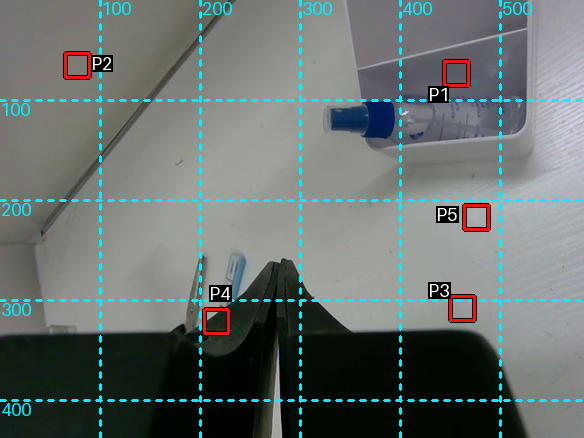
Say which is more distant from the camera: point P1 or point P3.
Farther: point P3
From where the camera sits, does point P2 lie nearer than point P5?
nope
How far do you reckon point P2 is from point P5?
About 50.6cm apart.
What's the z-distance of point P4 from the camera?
Approximately 8.5cm.
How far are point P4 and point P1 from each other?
It comes to 20.4cm.
